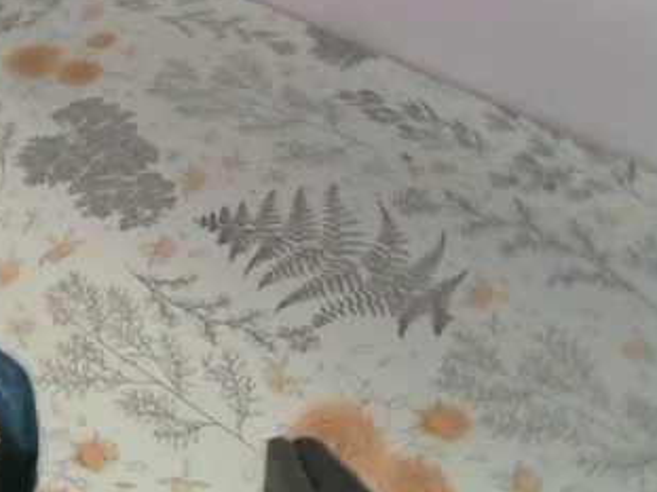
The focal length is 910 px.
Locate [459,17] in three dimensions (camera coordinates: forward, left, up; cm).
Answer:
(59.9, -8.1, 14.6)

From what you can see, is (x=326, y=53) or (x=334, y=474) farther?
(x=326, y=53)

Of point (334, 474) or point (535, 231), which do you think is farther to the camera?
point (535, 231)

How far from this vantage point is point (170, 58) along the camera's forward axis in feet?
2.12

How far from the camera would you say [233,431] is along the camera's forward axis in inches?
18.38

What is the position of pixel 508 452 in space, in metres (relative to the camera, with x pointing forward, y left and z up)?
(0.470, -0.081, -0.097)

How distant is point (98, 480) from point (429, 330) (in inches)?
7.51

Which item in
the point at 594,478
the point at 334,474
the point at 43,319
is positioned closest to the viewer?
the point at 334,474

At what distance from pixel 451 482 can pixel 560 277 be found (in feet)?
0.46

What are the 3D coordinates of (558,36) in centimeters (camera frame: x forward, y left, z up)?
(56.8, -13.3, 12.5)

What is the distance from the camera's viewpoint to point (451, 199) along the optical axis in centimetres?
57.0

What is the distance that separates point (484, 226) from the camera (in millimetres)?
557

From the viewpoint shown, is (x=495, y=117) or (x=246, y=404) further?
(x=495, y=117)

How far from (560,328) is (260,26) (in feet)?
1.00

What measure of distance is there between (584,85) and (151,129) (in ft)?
0.88

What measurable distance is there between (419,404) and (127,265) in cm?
18.0

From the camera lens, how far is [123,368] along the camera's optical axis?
0.49 metres

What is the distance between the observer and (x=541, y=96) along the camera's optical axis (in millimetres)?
603

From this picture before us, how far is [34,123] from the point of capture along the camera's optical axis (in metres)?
0.60

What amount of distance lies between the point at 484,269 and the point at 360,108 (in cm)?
14.6

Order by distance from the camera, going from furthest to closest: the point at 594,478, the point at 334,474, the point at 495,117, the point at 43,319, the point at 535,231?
1. the point at 495,117
2. the point at 535,231
3. the point at 43,319
4. the point at 594,478
5. the point at 334,474

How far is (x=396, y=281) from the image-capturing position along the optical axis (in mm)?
530

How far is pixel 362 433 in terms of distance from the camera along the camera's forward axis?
1.545ft
